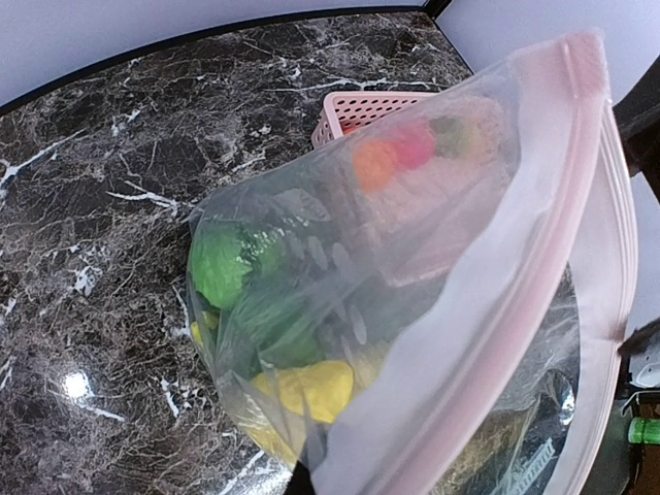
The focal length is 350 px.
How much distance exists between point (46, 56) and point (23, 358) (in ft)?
1.135

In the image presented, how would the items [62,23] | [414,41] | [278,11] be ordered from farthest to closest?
1. [414,41]
2. [278,11]
3. [62,23]

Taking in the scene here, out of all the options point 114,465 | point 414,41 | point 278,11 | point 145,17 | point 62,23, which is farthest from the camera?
point 414,41

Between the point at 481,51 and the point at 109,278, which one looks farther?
the point at 481,51

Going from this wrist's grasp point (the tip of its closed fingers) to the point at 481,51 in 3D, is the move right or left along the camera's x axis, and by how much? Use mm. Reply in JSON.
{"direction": "right", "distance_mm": 329}

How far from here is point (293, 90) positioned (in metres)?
0.430

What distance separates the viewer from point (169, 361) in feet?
1.016

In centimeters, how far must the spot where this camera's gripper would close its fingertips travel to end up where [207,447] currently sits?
27.7

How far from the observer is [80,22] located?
11.30 inches

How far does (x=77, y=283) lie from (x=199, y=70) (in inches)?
11.40

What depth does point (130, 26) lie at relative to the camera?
34.1 cm

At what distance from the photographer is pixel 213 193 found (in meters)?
0.361

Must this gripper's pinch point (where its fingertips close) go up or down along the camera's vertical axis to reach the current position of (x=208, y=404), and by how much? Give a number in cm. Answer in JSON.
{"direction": "down", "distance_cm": 9.8}

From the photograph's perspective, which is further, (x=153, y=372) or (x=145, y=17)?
(x=145, y=17)

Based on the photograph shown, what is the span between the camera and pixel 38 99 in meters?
0.308

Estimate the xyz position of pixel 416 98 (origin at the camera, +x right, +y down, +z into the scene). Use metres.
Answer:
(0.115, -0.183, 0.394)

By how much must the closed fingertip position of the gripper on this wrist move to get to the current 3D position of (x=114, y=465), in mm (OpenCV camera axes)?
(-50, -4, -31)

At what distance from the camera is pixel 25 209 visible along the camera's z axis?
0.932 feet

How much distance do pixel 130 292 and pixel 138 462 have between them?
280 millimetres

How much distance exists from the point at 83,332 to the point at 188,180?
0.192 meters

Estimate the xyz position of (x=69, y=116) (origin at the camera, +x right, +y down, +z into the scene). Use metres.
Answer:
(-0.293, -0.155, 0.320)

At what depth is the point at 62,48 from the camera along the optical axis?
0.301m

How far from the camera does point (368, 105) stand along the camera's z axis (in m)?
0.383

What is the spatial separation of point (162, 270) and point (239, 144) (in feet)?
0.542

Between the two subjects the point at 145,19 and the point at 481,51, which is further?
the point at 481,51

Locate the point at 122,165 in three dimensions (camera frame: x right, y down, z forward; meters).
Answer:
(-0.215, -0.090, 0.334)

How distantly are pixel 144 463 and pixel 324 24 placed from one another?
0.581m
